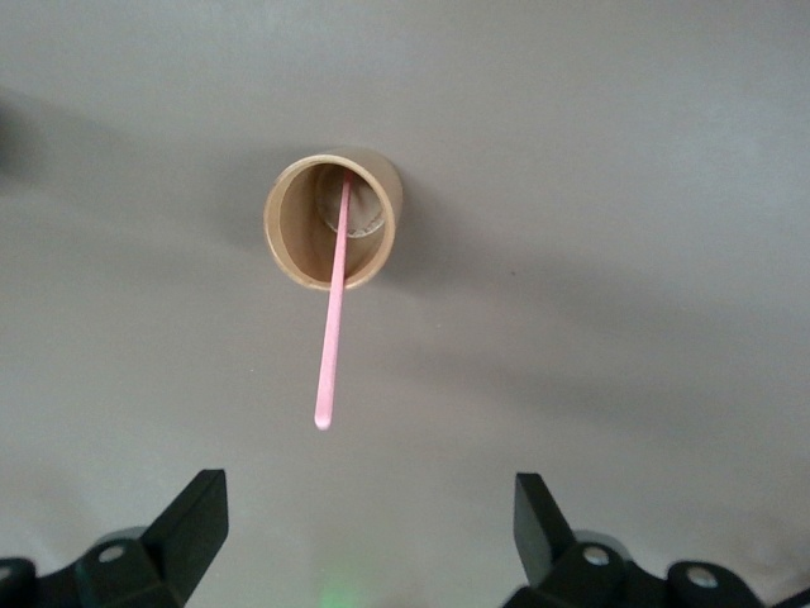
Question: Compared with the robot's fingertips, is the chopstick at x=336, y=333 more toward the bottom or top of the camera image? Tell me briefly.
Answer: The chopstick at x=336, y=333 is closer to the top edge than the robot's fingertips.

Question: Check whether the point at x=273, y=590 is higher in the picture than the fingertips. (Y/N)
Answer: N.

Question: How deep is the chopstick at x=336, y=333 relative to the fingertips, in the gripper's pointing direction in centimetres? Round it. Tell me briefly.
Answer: The chopstick at x=336, y=333 is 12 centimetres ahead.

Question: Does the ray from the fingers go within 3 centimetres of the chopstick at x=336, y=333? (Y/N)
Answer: N.

